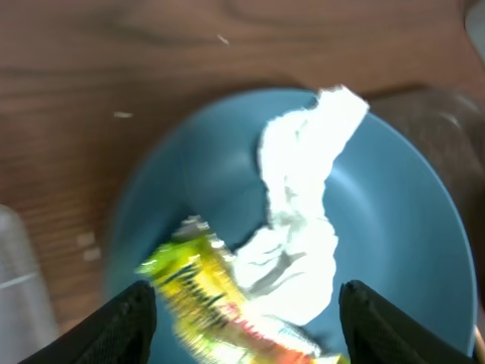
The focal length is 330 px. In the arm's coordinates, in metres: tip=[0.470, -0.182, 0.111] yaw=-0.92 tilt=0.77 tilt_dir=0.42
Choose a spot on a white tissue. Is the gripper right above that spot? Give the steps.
White tissue: at (285, 263)
Where the gripper would land: (207, 288)
Gap right in the image ~ 0.049 m
Gap up in the image ~ 0.014 m
Image right, in the arm's axes = (cos(yaw), sin(yaw)) = (cos(-0.92), sin(-0.92)) = (0.606, -0.796)
Image up, in the arm's axes = (-sin(yaw), cos(yaw)) = (0.796, 0.606)
Move = gap right * image right + gap up * image up = 0.049 * (0.606, -0.796) + 0.014 * (0.796, 0.606) = (0.041, -0.031) m
Target = tip + move = (0.470, -0.182) + (0.041, -0.031) = (0.511, -0.213) m
Length of the move = sqrt(0.041**2 + (-0.031)**2) = 0.051 m
Lined up (within 0.02 m)? 0.051 >= 0.02, so no
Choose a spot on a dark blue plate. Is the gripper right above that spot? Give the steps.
Dark blue plate: at (403, 249)
Where the gripper would land: (207, 288)
Gap right in the image ~ 0.129 m
Gap up in the image ~ 0.025 m
Image right, in the arm's axes = (cos(yaw), sin(yaw)) = (cos(-0.92), sin(-0.92)) = (0.606, -0.796)
Image up, in the arm's axes = (-sin(yaw), cos(yaw)) = (0.796, 0.606)
Move = gap right * image right + gap up * image up = 0.129 * (0.606, -0.796) + 0.025 * (0.796, 0.606) = (0.098, -0.088) m
Target = tip + move = (0.470, -0.182) + (0.098, -0.088) = (0.568, -0.270) m
Length of the move = sqrt(0.098**2 + (-0.088)**2) = 0.132 m
Lined up (within 0.02 m)? 0.132 >= 0.02, so no
